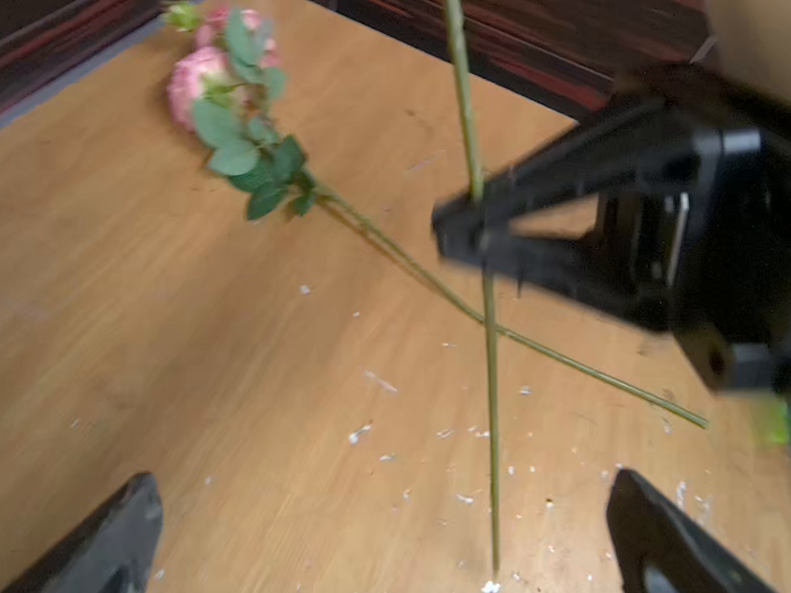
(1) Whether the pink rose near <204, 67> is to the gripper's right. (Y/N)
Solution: N
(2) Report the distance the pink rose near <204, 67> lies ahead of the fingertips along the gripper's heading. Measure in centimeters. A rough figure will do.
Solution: 36
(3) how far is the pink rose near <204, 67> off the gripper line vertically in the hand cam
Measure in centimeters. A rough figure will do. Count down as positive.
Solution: -3
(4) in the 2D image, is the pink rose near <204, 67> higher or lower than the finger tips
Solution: higher
